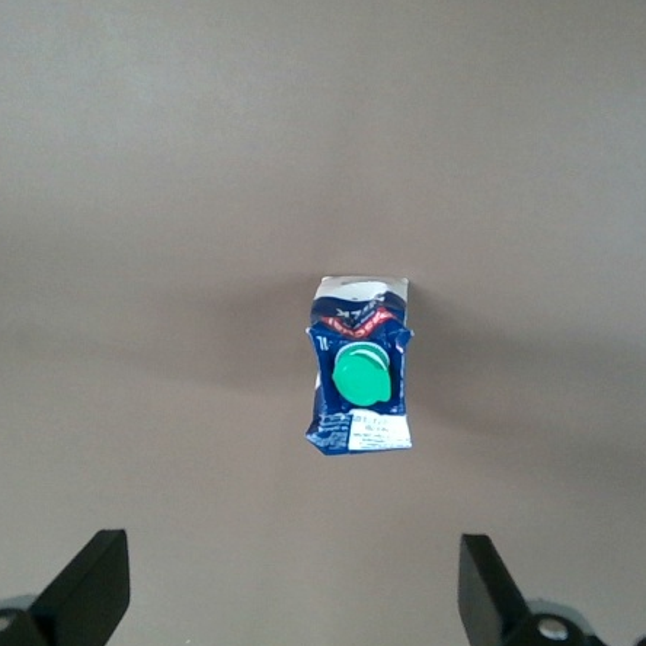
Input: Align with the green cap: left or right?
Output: Right.
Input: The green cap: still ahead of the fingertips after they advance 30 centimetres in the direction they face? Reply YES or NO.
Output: NO.
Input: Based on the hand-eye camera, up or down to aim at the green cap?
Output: Up.
